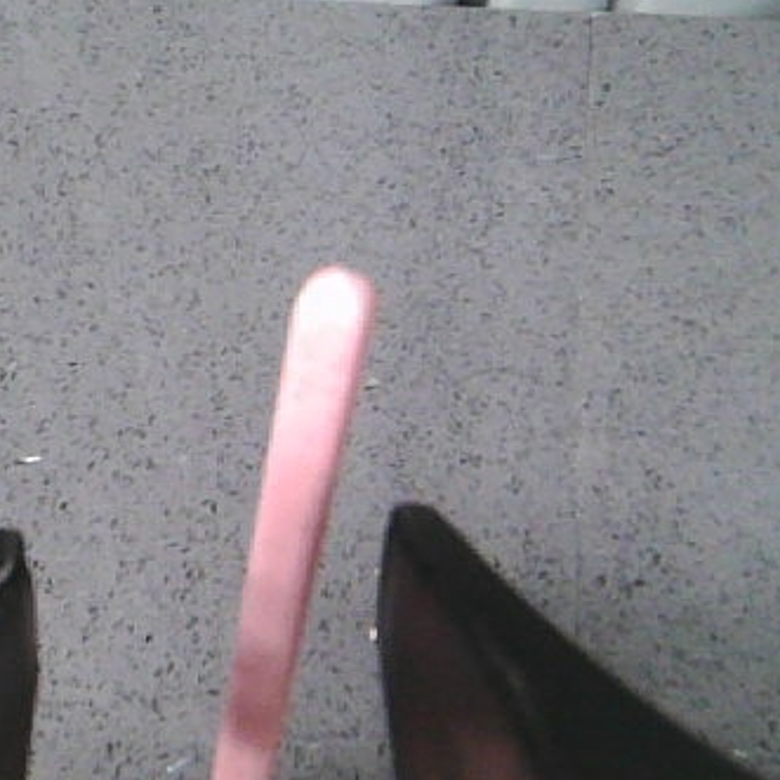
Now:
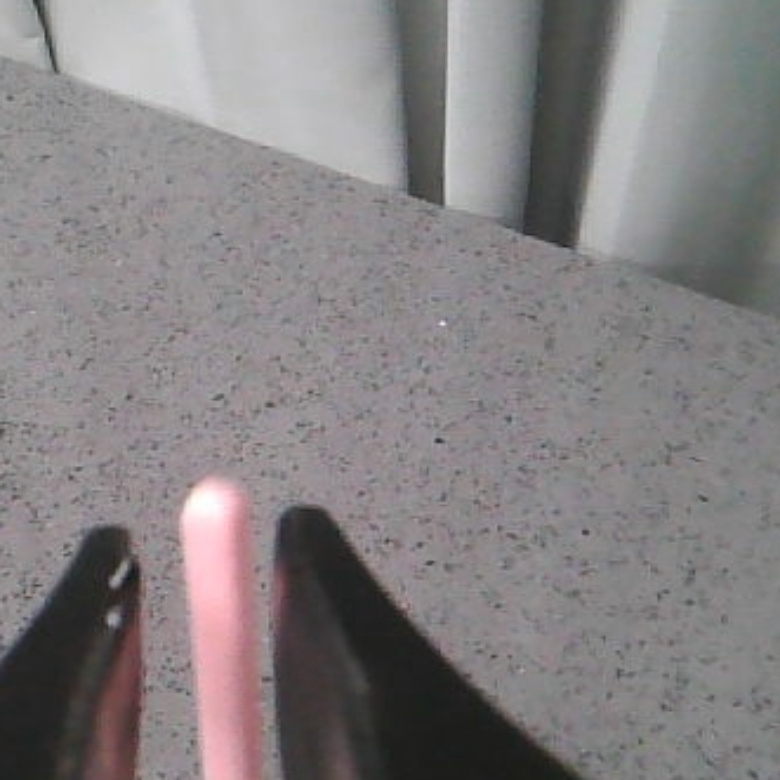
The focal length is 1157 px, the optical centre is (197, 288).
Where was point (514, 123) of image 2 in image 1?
out of view
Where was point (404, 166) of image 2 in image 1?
out of view
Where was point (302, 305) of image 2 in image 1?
out of view
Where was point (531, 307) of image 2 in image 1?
out of view
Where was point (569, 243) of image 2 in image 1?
out of view
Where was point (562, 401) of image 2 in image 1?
out of view
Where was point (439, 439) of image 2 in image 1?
out of view
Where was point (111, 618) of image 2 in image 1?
on the gripper
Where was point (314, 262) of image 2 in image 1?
out of view
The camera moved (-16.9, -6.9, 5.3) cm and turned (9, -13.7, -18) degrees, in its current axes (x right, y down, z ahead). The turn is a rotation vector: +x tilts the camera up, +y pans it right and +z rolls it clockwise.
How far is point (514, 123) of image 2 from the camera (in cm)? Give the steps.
In image 1: out of view, so can't triangulate
Depth ≈ 45.9 cm
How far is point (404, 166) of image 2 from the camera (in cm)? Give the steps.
In image 1: out of view, so can't triangulate
Depth ≈ 49.9 cm
